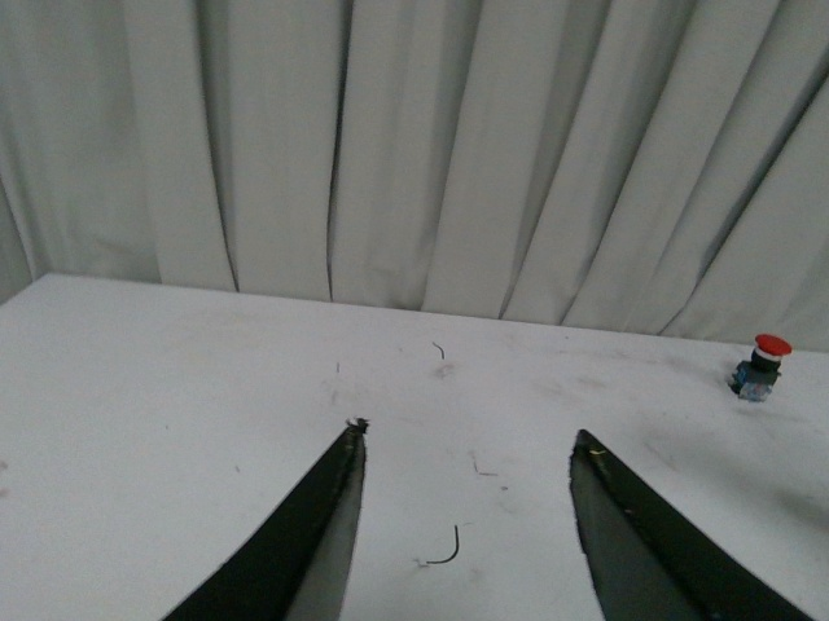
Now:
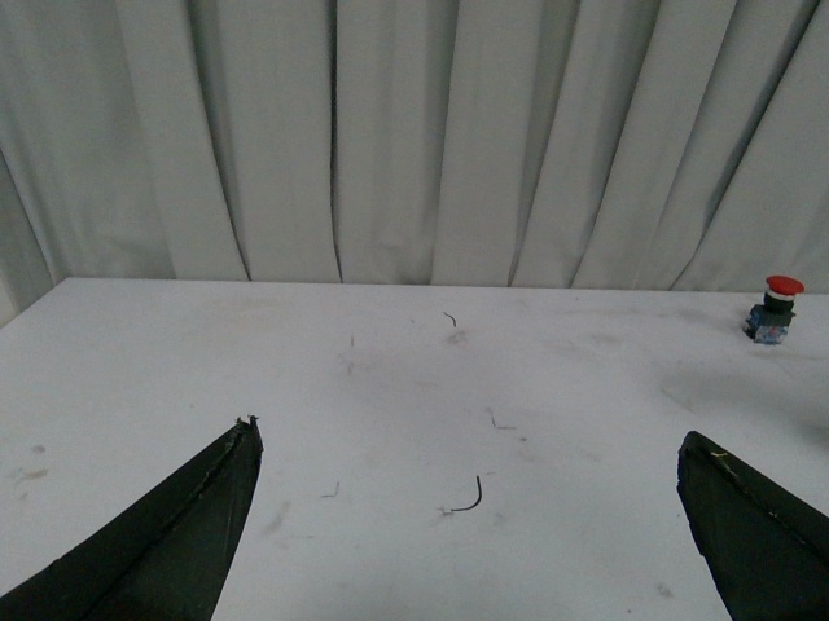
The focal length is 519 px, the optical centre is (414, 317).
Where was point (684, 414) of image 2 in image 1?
[665, 471]
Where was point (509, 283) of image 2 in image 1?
[501, 316]
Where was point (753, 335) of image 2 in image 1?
[738, 391]
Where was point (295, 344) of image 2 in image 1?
[280, 366]
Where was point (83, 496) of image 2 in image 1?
[44, 521]
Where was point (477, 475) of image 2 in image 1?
[455, 525]
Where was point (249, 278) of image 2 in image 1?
[237, 290]
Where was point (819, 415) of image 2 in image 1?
[797, 482]
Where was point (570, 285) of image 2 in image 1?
[561, 322]
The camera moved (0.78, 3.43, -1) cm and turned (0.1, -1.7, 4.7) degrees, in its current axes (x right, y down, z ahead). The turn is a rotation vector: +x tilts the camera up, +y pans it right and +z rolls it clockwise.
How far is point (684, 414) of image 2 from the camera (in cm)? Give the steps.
In image 1: (665, 471)
Lens distortion: small
Corrected for the turn = (665, 471) rotated by (-0.1, 1.7, -4.7) degrees = (696, 452)
Shift in y = 452 − 414 = 38 px
Pixels from centre = 452 − 317 = 135 px
Depth = (focal length × move down − pixels from centre × move ahead) ÷ shift = (519 × 3.43 − 135 × (-1)) ÷ 38 = (1780.17 − (-135)) ÷ 38 = 1915.17 ÷ 38 = 50.4 cm
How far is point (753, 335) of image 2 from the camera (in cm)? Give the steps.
In image 1: (738, 391)
Lens distortion: small
Corrected for the turn = (738, 391) rotated by (-0.1, 1.7, -4.7) degrees = (765, 365)
Shift in y = 365 − 335 = 30 px
Pixels from centre = 365 − 317 = 48 px
Depth = (focal length × move down − pixels from centre × move ahead) ÷ shift = (519 × 3.43 − 48 × (-1)) ÷ 30 = (1780.17 − (-48)) ÷ 30 = 1828.17 ÷ 30 = 60.9 cm
